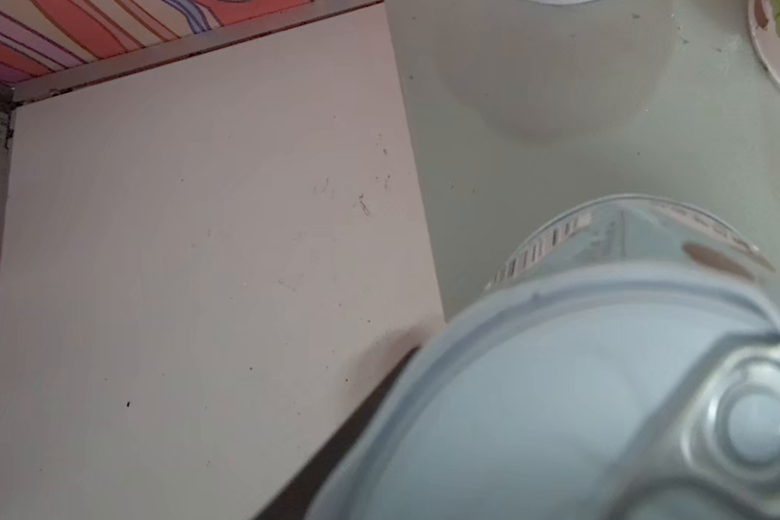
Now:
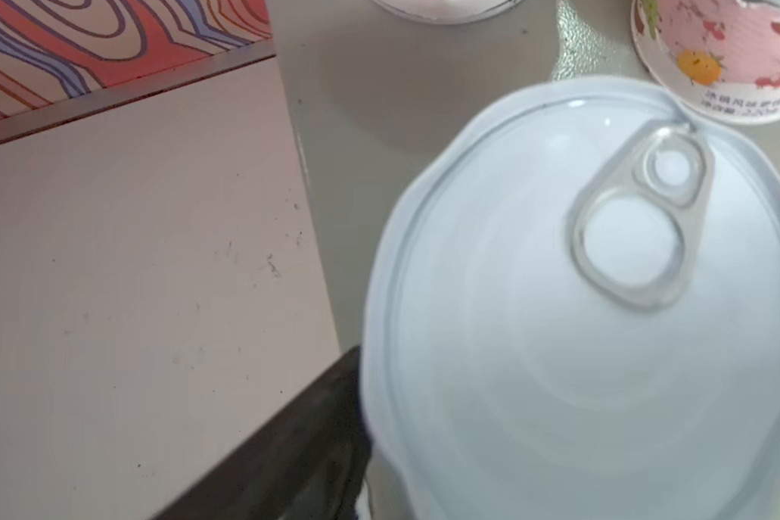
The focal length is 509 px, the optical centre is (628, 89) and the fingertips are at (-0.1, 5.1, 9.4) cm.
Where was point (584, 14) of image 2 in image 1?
out of view
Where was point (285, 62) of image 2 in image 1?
[398, 34]
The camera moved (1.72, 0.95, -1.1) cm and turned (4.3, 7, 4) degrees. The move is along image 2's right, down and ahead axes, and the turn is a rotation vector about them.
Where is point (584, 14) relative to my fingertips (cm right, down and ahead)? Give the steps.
Same point in image 1: out of view, so can't triangulate
Estimated depth: about 18.5 cm
Right of the camera: about -1.6 cm
Down from the camera: about -2.5 cm
From the fingertips = (right, down, depth) - fingertips = (-1.6, -2.5, 18.5) - (-0.1, 5.1, 9.4) = (-1.5, -7.6, 9.1) cm
Would the fingertips close on that exact spot? no
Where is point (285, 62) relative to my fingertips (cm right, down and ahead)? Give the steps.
Same point in image 1: (398, 34)
Lens distortion: small
With the camera's turn undone = (398, 34) rotated by (-4.3, -7, -4) degrees = (317, 89)
Disparity in x = 317 - 285 = 32 px
Pixels from centre = 317 - 628 = -311 px
Depth = (focal length * move right - pixels from centre * move ahead) / disparity = (509 * 1.72 - (-311) * (-1.1)) / 32 = (875.48 - 342.1) / 32 = 533.38 / 32 = 16.7 cm
Right of the camera = (x - centre x) * depth / focal length = (285 - 628) * 16.7 / 509 = -11.3 cm
Down from the camera = (y - centre y) * depth / focal length = (62 - 89) * 16.7 / 509 = -0.9 cm
From the fingertips = (right, down, depth) - fingertips = (-11.3, -0.9, 16.7) - (-0.1, 5.1, 9.4) = (-11.2, -6.0, 7.3) cm
Would the fingertips close on that exact spot? no
